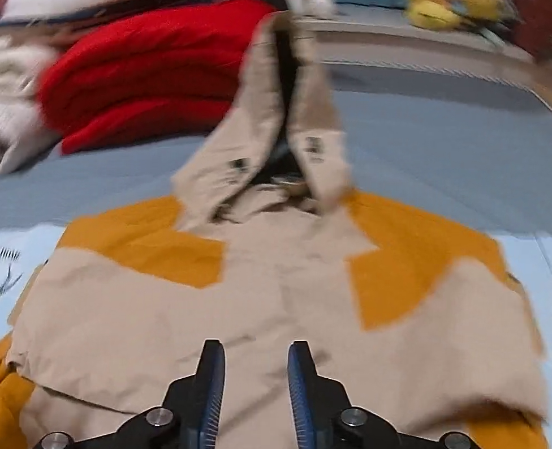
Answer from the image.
Of pixel (83, 248) and pixel (345, 335), which one is farther from the camera?
[A] pixel (83, 248) [B] pixel (345, 335)
Answer:
A
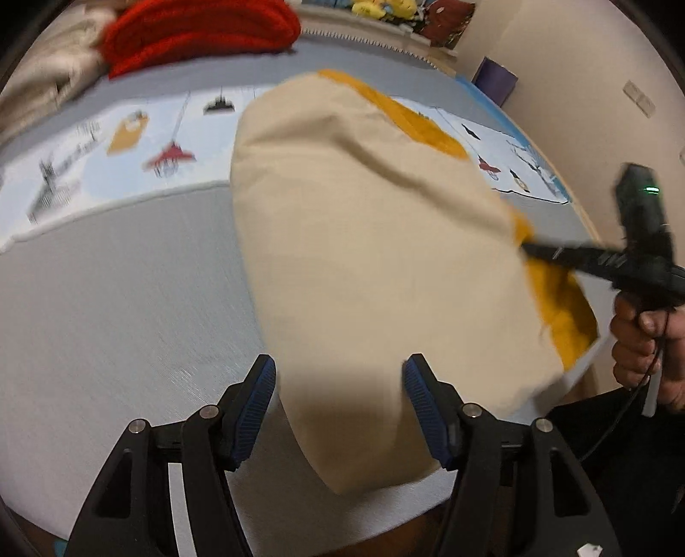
Of pixel (251, 482) and pixel (446, 109), which one is farther from the camera?
[A] pixel (251, 482) [B] pixel (446, 109)
Answer:
B
